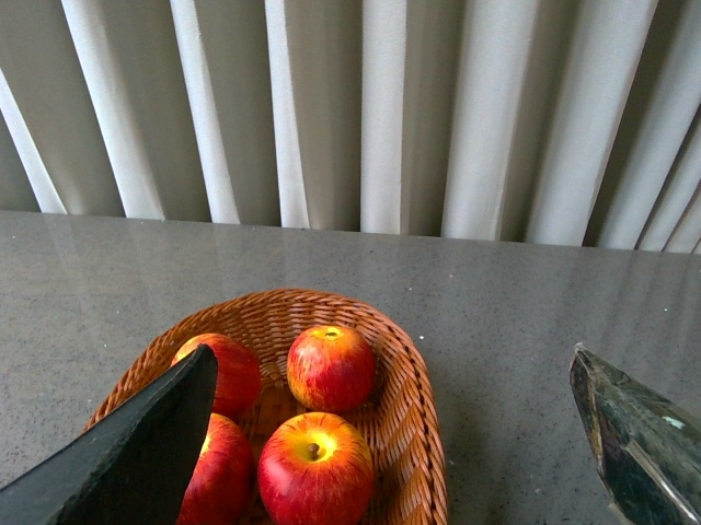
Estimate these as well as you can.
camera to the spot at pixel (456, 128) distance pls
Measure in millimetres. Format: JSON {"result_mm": 622}
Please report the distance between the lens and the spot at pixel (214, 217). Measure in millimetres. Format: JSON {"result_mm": 738}
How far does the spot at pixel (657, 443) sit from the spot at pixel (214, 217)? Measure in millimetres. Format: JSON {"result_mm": 732}
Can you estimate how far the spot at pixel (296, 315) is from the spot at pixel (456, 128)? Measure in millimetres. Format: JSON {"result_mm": 372}
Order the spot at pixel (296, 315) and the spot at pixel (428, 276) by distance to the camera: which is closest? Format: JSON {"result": "spot at pixel (296, 315)"}
